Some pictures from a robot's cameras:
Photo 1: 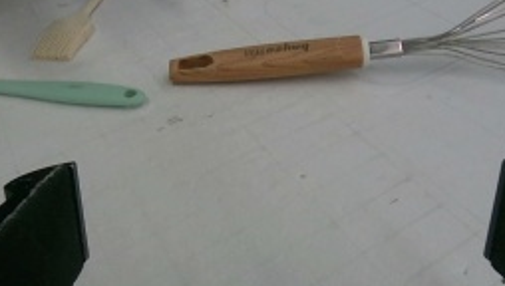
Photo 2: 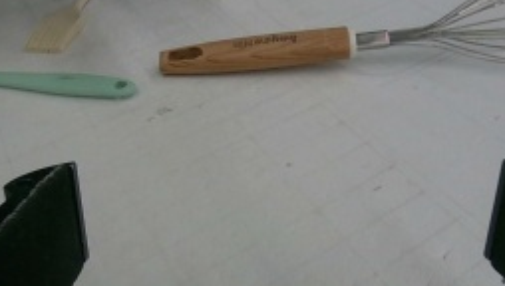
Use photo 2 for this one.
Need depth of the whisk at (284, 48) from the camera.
26.3 cm
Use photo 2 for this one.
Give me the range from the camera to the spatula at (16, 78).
27.5 cm
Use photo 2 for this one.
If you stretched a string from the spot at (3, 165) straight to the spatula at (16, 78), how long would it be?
7.5 cm
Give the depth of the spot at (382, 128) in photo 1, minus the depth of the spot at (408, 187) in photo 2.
3.3 cm
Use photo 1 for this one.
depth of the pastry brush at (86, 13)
34.2 cm
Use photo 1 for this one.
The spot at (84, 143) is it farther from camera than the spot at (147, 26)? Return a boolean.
false
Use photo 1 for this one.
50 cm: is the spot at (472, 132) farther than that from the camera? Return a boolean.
false
